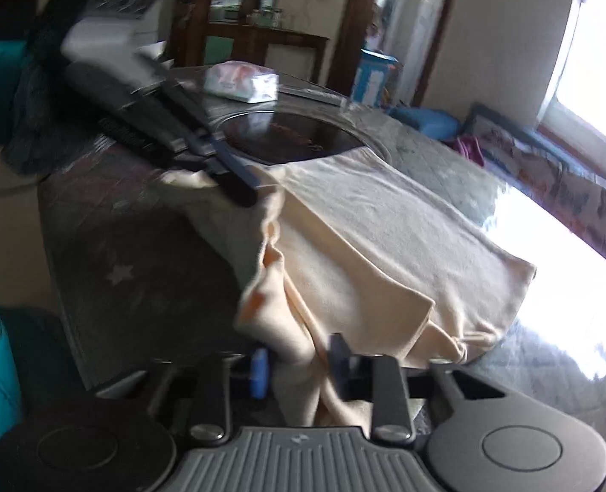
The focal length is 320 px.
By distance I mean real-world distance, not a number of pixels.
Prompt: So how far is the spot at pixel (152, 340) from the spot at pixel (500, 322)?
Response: Roughly 26.3 centimeters

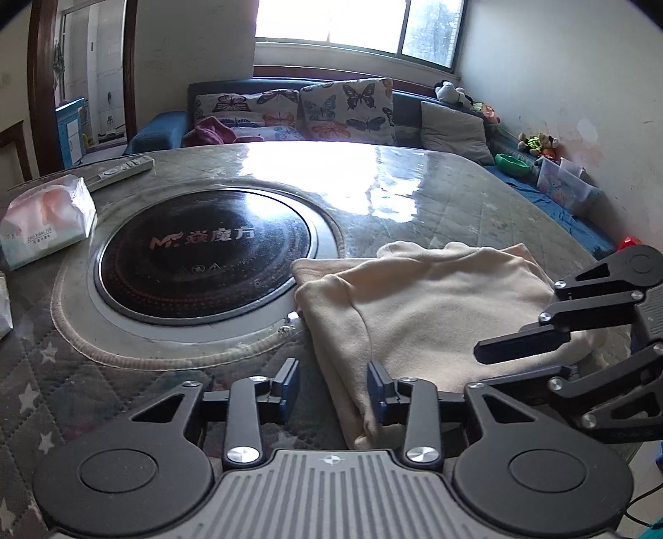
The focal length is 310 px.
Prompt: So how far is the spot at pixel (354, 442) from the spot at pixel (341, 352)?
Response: Roughly 5.5 centimeters

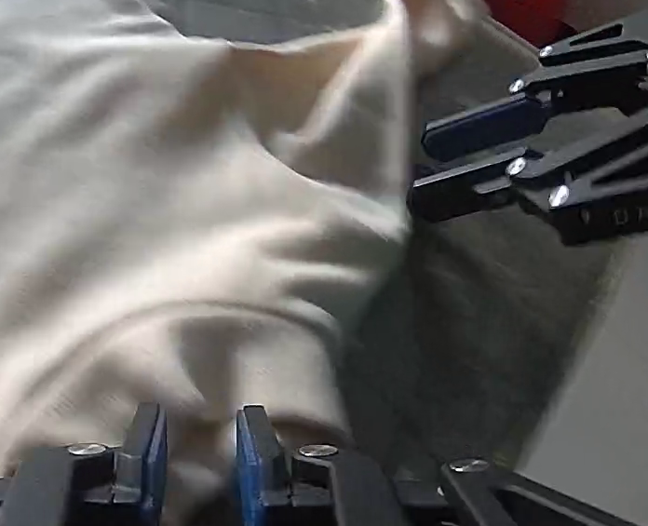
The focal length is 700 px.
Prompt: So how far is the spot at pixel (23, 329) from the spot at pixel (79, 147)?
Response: Roughly 8.3 centimeters

